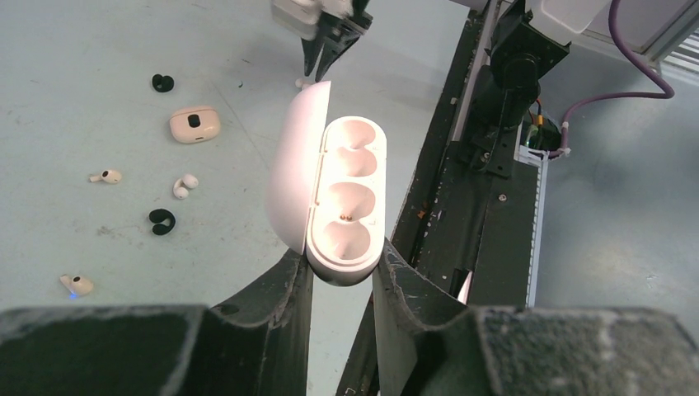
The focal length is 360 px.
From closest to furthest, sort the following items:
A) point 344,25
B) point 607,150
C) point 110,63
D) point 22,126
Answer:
1. point 344,25
2. point 22,126
3. point 110,63
4. point 607,150

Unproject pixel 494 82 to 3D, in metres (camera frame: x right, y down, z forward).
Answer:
(0.173, -0.141, 0.430)

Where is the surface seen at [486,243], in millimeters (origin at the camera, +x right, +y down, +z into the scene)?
(149, 49, 390)

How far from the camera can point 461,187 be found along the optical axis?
0.425 m

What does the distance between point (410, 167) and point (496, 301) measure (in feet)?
0.589

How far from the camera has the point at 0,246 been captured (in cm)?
32.5

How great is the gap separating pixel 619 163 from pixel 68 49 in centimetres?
75.3

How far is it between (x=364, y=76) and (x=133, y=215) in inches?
13.44

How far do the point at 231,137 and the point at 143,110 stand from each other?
112 millimetres

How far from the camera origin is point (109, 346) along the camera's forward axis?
0.032 meters

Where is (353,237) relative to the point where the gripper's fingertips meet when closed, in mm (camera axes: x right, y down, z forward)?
(3, -6, -38)

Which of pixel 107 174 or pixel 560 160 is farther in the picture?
pixel 560 160

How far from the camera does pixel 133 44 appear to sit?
0.476 meters

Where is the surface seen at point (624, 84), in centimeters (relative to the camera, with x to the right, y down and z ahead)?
(45.0, -18.9, 57.9)

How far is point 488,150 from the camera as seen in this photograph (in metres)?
0.444

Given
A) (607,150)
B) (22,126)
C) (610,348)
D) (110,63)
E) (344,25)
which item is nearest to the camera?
(610,348)

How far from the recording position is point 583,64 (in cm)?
58.9

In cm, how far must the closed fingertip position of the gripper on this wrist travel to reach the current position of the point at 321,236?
4.3

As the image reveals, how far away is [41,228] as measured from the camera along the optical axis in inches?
13.32

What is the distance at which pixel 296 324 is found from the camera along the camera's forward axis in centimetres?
8.3

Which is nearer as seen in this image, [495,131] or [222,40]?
[495,131]

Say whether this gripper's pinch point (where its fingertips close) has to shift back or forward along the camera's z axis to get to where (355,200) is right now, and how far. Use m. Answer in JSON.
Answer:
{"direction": "back", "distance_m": 0.029}

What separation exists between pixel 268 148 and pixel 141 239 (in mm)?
164

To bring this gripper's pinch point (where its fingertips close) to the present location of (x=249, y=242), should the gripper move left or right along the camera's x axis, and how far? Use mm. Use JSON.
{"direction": "left", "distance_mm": 102}

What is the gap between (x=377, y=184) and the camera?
12.0cm

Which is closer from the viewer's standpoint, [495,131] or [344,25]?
[344,25]

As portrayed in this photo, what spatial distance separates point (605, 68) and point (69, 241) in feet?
2.592
